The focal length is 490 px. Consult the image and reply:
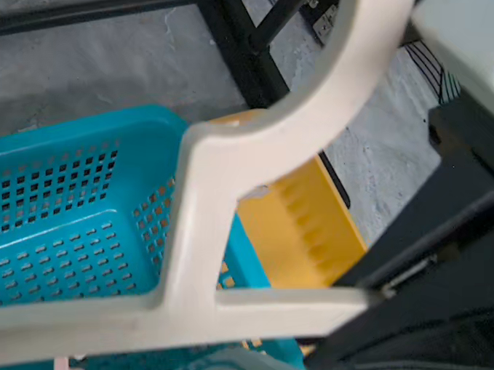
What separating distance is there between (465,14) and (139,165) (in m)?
0.314

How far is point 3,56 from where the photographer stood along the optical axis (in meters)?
0.422

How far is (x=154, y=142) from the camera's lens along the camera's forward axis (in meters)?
0.371

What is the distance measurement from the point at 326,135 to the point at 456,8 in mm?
36

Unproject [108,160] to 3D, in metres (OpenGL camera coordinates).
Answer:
(-0.110, 0.017, -0.368)

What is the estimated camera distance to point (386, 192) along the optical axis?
0.610 meters

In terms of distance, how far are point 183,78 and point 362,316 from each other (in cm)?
40.0

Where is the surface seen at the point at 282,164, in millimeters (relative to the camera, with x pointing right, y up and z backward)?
(7, 5, -123)

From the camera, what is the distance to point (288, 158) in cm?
12.2

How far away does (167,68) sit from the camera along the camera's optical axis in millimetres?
516

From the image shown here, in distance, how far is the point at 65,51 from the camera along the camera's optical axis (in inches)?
18.05

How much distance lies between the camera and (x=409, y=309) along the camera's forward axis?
0.157 m

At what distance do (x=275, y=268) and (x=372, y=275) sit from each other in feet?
1.053

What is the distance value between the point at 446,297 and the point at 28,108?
1.245 ft

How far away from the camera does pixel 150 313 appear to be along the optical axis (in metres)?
0.131

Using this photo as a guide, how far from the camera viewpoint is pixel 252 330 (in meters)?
0.149

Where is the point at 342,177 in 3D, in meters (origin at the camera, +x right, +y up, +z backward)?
(0.101, 0.008, -0.582)

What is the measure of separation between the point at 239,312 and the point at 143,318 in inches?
1.10
